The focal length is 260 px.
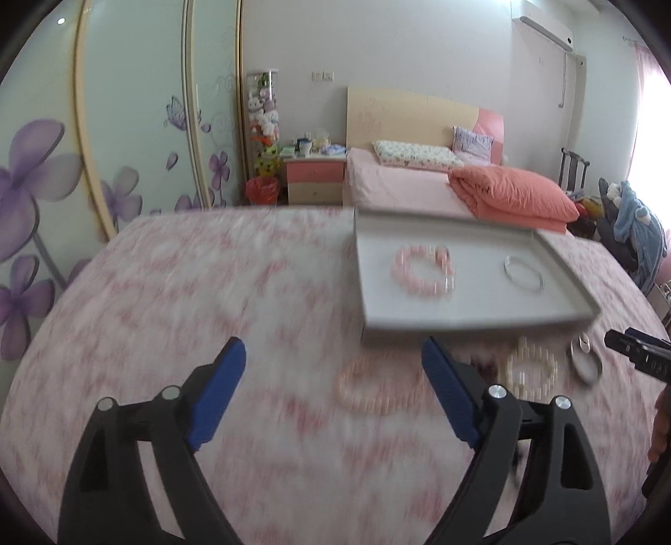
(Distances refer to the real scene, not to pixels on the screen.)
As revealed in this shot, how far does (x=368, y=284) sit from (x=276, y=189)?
1.761 metres

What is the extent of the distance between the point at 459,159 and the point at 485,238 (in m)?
1.702

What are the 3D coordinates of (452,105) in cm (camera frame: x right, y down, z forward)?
(100.6, -143.1, 168.4)

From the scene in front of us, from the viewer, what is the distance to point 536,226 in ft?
3.360

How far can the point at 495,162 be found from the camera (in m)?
1.889

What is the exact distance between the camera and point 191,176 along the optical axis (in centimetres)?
122.4

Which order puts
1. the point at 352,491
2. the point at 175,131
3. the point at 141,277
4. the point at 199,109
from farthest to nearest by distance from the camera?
the point at 199,109, the point at 175,131, the point at 141,277, the point at 352,491

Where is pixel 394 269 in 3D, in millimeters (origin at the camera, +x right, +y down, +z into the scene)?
(70, -5, 293)

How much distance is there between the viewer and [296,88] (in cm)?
167.9

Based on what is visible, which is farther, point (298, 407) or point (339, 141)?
point (339, 141)

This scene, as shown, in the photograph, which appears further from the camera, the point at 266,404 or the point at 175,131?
the point at 175,131

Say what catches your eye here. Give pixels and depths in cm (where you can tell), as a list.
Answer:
- grey tray (470, 325): 18.9 cm
- pearl bracelet (531, 370)
- pink bead bracelet (423, 270)
- nightstand (314, 176): 183.4 cm
- pale pink bracelet (370, 388)
- silver bangle (524, 272)

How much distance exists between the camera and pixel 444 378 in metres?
0.085

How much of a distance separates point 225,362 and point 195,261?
0.260 metres

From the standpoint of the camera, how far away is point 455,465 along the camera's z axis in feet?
0.422

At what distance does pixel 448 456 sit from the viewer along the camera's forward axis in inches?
5.32

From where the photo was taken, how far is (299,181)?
1.861 metres

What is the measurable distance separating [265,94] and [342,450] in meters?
2.092
